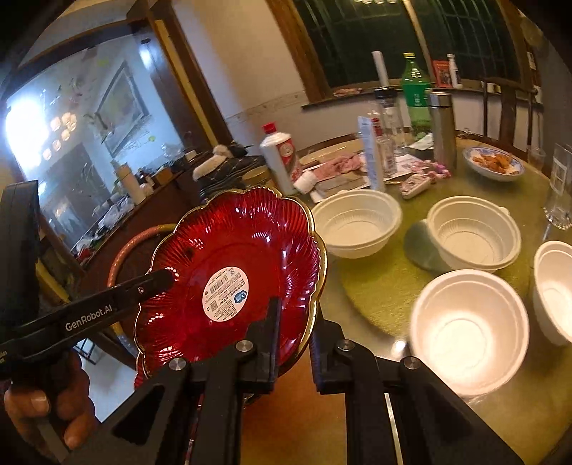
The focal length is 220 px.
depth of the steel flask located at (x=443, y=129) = 36cm
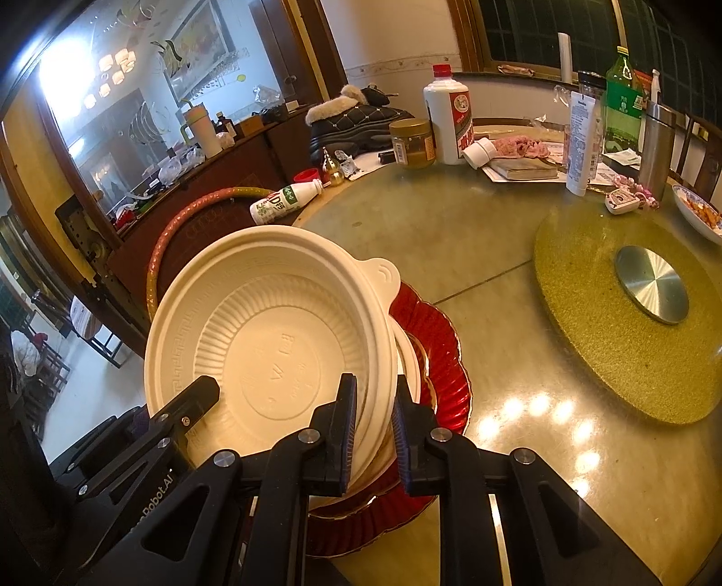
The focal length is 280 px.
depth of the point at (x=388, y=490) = 13cm
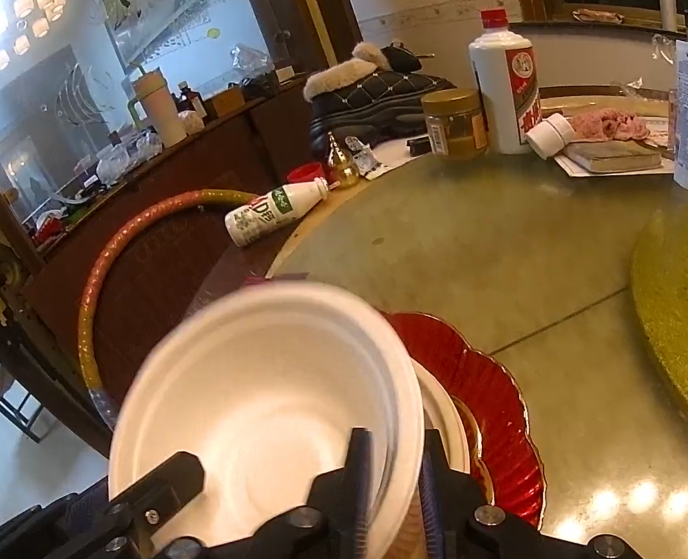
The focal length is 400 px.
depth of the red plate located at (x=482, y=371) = 16cm
